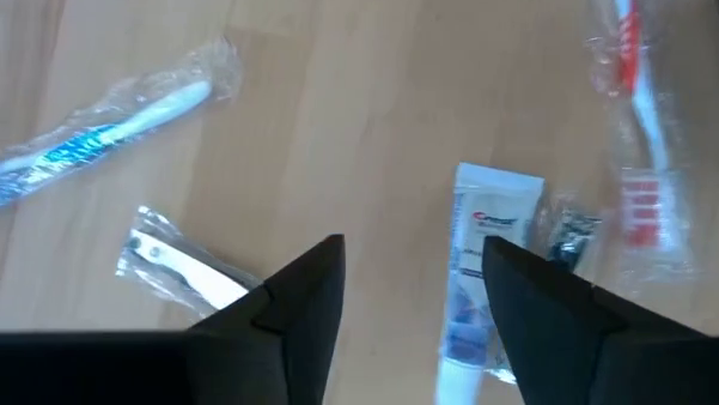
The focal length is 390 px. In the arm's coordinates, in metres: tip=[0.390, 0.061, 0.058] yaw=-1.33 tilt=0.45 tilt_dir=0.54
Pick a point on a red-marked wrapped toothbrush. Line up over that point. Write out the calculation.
Red-marked wrapped toothbrush: pixel (628, 116)
Where the gripper would land: (425, 238)
Offset right in the picture ≈ 0.088 m
Offset up in the picture ≈ 0.053 m
Picture right, in the arm's axes = (cos(yaw), sin(yaw)) = (cos(-1.33), sin(-1.33)) = (0.238, -0.971)
Picture up, in the arm's axes = (-sin(yaw), cos(yaw)) = (0.971, 0.238)
Move = offset right * picture right + offset up * picture up = 0.088 * (0.238, -0.971) + 0.053 * (0.971, 0.238) = (0.072, -0.073) m
New position = tip + move = (0.390, 0.061) + (0.072, -0.073) = (0.462, -0.012) m
Distance to move = sqrt(0.072^2 + (-0.073)^2) = 0.103 m
Lined up already (within 0.02 m)? 0.103 >= 0.02, so no
